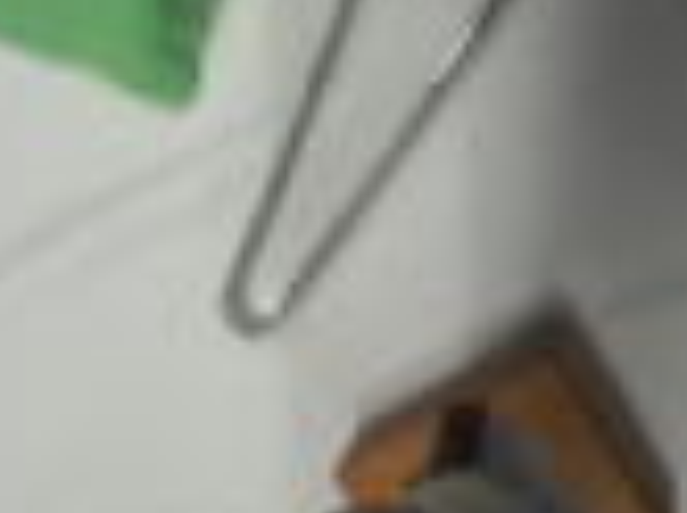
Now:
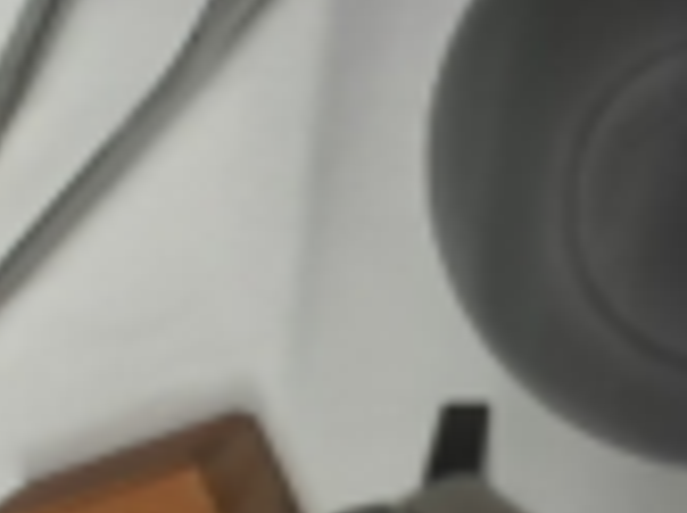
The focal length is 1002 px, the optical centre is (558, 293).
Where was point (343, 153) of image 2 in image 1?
[623, 67]
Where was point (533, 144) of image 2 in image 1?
out of view
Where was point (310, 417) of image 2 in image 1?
[617, 312]
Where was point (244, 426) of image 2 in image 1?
[564, 328]
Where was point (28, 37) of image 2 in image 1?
[340, 12]
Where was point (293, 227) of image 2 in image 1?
[585, 142]
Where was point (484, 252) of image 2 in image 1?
out of view
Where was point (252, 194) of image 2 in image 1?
[545, 119]
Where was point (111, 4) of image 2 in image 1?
out of view
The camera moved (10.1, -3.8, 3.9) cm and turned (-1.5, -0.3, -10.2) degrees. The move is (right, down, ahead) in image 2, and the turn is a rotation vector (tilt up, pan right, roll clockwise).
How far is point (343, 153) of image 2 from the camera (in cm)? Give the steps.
Match in image 1: (623, 67)
Lens distortion: small
Without the rotation = (623, 67) rotated by (1.5, 0.3, 10.2) degrees = (670, 55)
Parallax in x = 670 - 343 = 327 px
Pixels from centre = 670 - 558 = 112 px
Depth = (focal length × move right - pixels from centre × move ahead) / parallax = (1002 × 10.1 - 112 × 3.9) / 327 = (10120.2 - 436.8) / 327 = 9683.4 / 327 = 29.6 cm
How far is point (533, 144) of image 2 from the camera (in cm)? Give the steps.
Match in image 1: out of view, so can't triangulate
Depth by eye ≈ 23.9 cm
